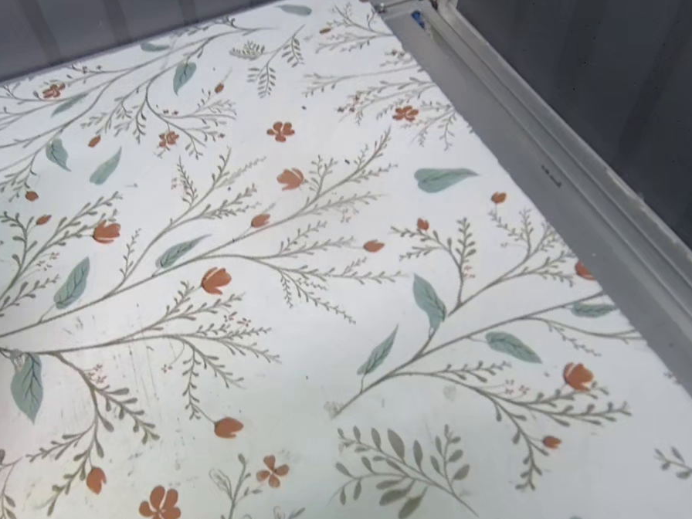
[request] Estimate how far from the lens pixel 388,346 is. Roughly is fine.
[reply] roughly 23 centimeters
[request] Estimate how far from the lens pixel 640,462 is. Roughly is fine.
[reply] roughly 20 centimeters
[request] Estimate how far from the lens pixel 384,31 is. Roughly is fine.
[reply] roughly 38 centimeters
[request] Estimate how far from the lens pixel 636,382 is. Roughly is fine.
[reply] roughly 22 centimeters
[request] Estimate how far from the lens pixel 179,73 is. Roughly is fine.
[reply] roughly 36 centimeters
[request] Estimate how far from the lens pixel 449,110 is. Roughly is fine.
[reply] roughly 33 centimeters
